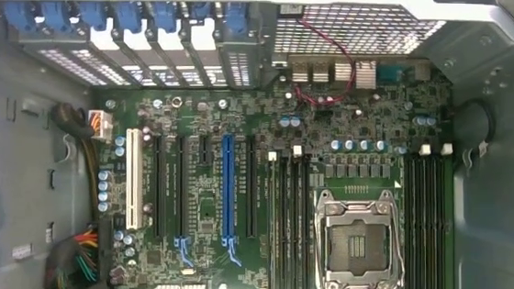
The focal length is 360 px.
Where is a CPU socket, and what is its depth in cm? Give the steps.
Location: (359, 260)
Endpoints: (316, 247), (400, 246)
Apparent size = √((400 - 316)² + (247 - 246)²) = 84 px
Physical size ≈ 7.7 cm
Depth = focal length × physical size / apparent size = 360 × 7.7 / 84 = 33.0 cm
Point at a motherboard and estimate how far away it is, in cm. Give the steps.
Location: (247, 199)
Endpoints: (114, 227), (451, 216)
Apparent size = √((451 - 114)² + (227 - 216)²) = 337 px
Physical size ≈ 30.7 cm
Depth = focal length × physical size / apparent size = 360 × 30.7 / 337 = 32.8 cm
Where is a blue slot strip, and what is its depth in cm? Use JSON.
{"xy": [18, 12], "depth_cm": 20.1}
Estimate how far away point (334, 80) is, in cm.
31.1
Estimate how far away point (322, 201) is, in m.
0.329
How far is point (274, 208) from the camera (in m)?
0.328
